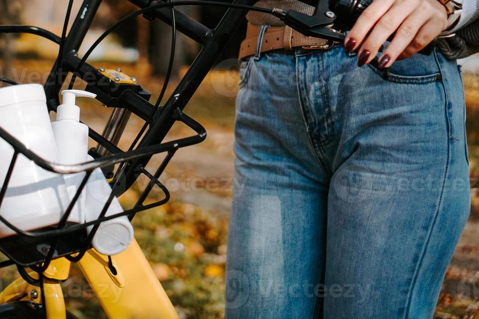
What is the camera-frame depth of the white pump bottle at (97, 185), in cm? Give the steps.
Edge pixels: (62, 90), (109, 255)
Actual size across the view ≈ 19.1 cm
Apparent size = √((109 - 62)² + (255 - 90)²) = 172 px
Focal length ≈ 2080 px
Distance from the camera = focal length × actual size / apparent size = 2080 × 19.1 / 172 = 231.0 cm
